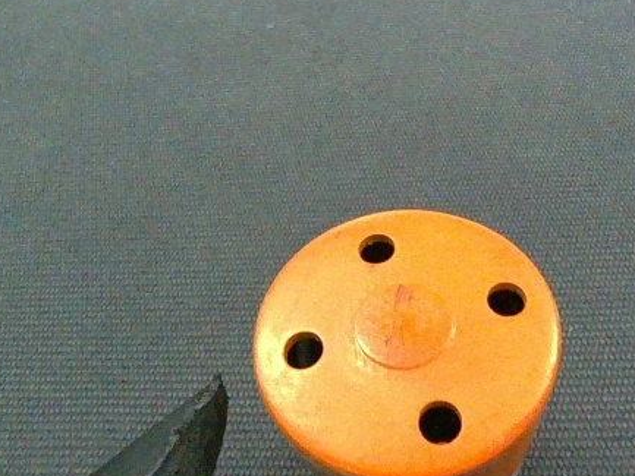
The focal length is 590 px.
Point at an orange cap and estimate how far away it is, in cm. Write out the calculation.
Position in the image: (406, 350)
Opposite edges: (306, 456), (542, 278)
Apparent size = sqrt((542 - 306)**2 + (456 - 278)**2) = 296 px
Real size ~ 4.1 cm
Depth = focal length * real size / apparent size = 590 * 4.1 / 296 = 8.2 cm
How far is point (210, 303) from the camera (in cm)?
19.0
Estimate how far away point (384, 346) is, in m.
0.080
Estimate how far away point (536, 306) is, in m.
0.084
